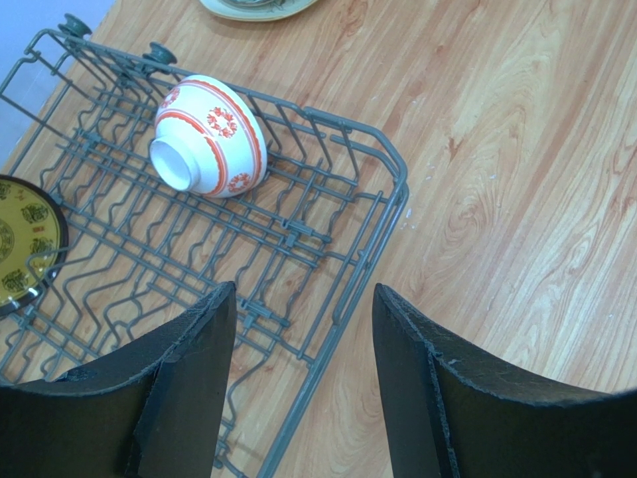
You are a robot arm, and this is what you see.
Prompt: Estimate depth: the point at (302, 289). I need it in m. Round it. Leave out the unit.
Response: 0.39

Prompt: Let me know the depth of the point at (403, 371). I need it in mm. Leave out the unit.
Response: 102

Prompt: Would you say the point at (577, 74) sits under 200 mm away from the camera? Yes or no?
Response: No

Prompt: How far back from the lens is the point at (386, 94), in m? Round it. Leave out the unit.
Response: 0.43

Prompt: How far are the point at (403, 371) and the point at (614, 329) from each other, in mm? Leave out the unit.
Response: 304

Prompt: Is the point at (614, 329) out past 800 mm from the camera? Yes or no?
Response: No

